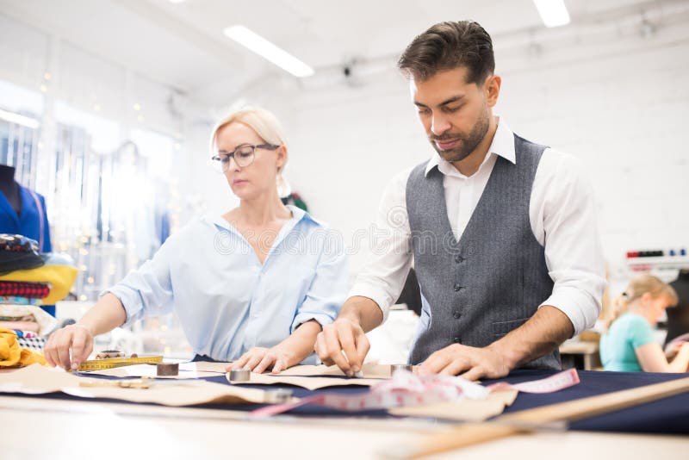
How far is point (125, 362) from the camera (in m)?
1.394
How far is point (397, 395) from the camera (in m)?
0.731
